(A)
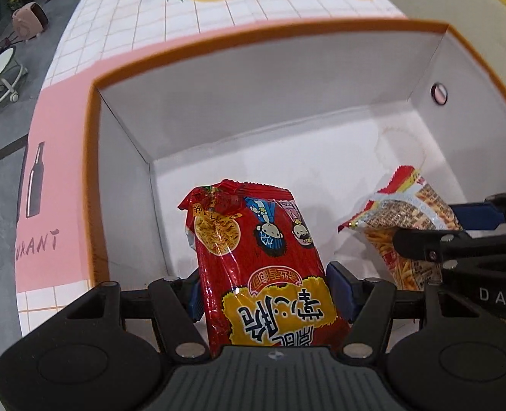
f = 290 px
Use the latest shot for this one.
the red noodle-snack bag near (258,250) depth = 5.1 in
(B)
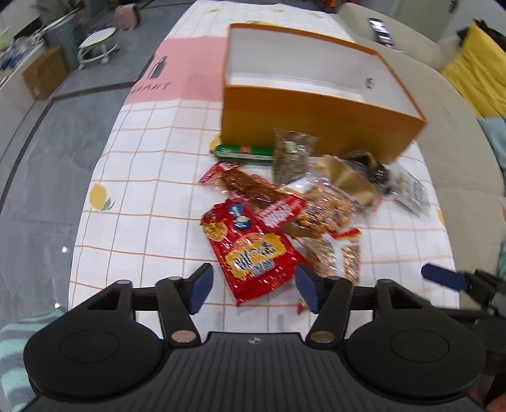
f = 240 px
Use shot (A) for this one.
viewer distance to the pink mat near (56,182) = 10.2 in
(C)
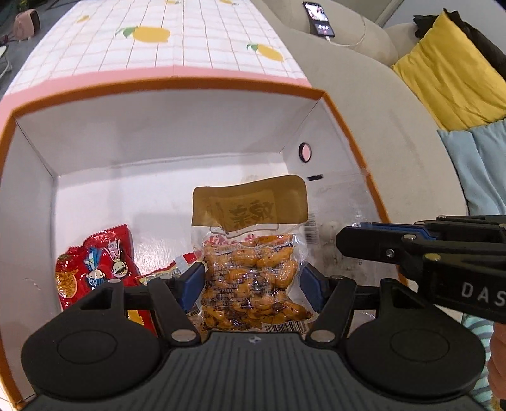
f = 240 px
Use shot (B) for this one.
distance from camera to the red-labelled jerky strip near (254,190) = 11.2 in
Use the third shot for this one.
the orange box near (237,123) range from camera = 8.9 in
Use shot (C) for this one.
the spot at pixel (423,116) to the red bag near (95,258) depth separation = 16.4 in
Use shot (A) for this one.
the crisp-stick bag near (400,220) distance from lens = 6.3 in
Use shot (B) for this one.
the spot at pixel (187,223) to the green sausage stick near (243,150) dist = 4.7 in
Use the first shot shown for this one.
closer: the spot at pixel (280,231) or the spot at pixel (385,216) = the spot at pixel (280,231)
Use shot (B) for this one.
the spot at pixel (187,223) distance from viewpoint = 11.0 in
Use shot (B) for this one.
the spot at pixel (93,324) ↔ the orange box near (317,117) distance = 11.6 in
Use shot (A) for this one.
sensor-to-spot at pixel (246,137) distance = 10.3 in
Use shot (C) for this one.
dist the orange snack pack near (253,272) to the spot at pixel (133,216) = 5.8 in
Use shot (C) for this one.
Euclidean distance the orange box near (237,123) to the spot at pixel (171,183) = 3.7 in
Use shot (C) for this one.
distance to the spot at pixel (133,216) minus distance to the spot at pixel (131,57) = -3.2 in
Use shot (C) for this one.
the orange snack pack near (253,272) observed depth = 5.4 in
